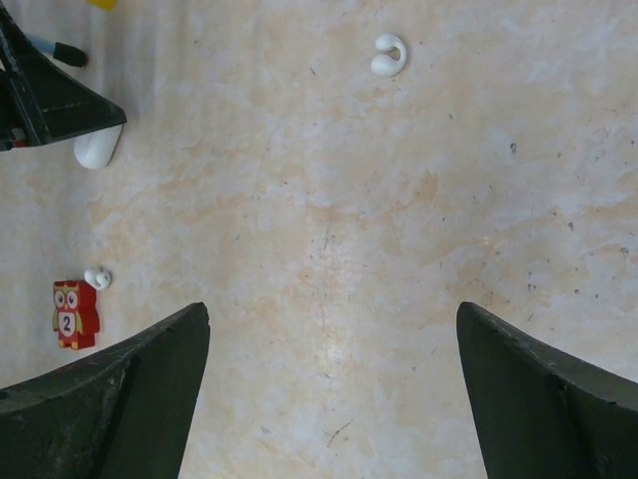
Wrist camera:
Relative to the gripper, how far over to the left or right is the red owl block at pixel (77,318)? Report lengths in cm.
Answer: 26.8 cm left
